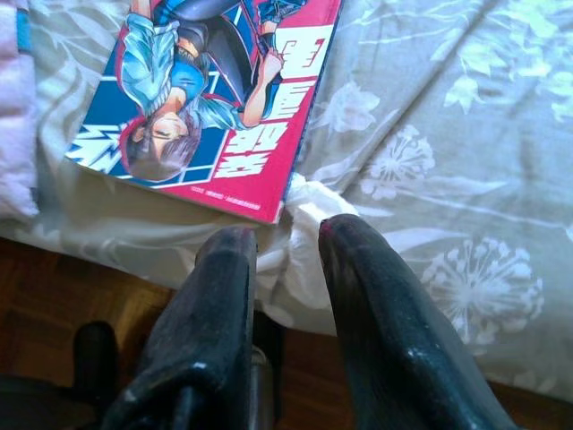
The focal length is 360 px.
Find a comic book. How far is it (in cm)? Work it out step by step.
Position in the image: (198, 114)
Edge pixels: (112, 54), (308, 113)
Apparent span = √((308 − 112)² + (113 − 54)²) = 205 px
Real span ≈ 15.2 cm
Depth = focal length × real span ÷ apparent span = 360 × 15.2 ÷ 205 = 26.7 cm
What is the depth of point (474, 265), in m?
0.270
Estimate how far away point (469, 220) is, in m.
0.272
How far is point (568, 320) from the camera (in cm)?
27.0
